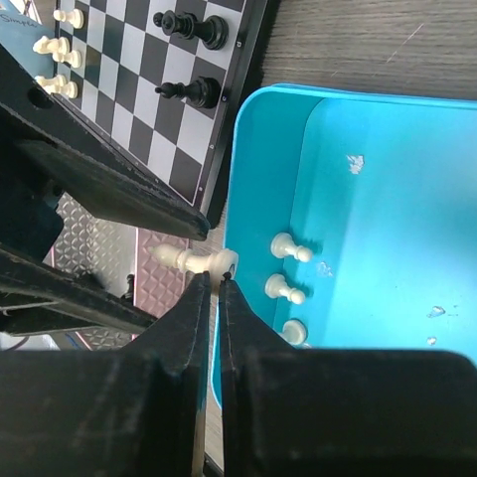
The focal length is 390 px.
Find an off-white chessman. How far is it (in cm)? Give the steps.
Pixel: (74, 17)
Opposite edges: (54, 18), (82, 18)
Apparent size = 82 - 54 = 28 px
Actual size ≈ 2.6 cm
Distance from the camera = focal length · actual size / apparent size = 390 · 2.6 / 28 = 36.2 cm
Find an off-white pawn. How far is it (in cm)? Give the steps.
Pixel: (283, 247)
Opposite edges: (273, 238), (304, 262)
Apparent size = √((304 - 273)² + (262 - 238)²) = 39 px
Actual size ≈ 2.3 cm
Distance from the camera = focal length · actual size / apparent size = 390 · 2.3 / 39 = 23.0 cm
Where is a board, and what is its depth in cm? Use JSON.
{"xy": [179, 143], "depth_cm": 28.2}
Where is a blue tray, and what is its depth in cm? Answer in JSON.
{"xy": [409, 194], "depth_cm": 18.3}
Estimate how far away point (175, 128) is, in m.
0.282
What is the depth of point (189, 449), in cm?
6.5
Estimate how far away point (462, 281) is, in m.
0.173
